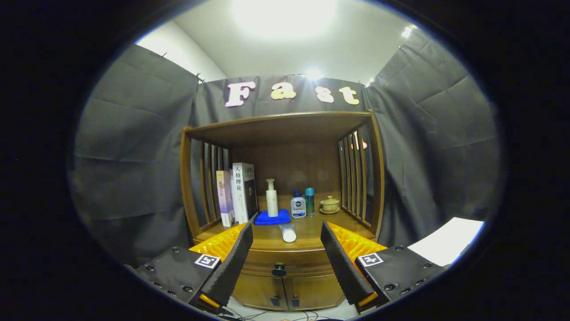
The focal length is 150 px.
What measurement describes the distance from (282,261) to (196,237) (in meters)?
0.27

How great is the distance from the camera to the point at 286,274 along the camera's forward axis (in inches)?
11.82

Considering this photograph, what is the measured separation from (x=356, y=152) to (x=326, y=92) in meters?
1.22

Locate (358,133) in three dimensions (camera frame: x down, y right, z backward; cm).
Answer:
(-12.5, 23.5, -43.3)

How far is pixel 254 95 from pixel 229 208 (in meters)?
1.29

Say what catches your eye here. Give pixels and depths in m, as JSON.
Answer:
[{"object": "white tube", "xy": [288, 232], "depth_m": 0.353}, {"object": "cabinet", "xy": [285, 272], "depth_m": 0.291}, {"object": "countertop", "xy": [307, 229], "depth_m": 0.432}]

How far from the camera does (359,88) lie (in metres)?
1.33

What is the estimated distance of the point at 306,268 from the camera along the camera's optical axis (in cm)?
30.0

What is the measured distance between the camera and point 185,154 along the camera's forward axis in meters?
0.36

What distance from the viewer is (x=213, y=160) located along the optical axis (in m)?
0.54

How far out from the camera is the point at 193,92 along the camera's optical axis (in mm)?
1062

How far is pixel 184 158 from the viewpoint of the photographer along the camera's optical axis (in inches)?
13.71

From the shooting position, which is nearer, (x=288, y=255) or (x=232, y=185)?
(x=288, y=255)

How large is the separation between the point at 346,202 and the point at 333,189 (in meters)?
0.10

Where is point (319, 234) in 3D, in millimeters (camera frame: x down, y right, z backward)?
(232, 93, -386)

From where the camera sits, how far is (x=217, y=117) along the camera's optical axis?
3.778 feet

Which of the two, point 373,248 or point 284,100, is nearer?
point 373,248

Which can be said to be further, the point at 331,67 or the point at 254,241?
the point at 331,67
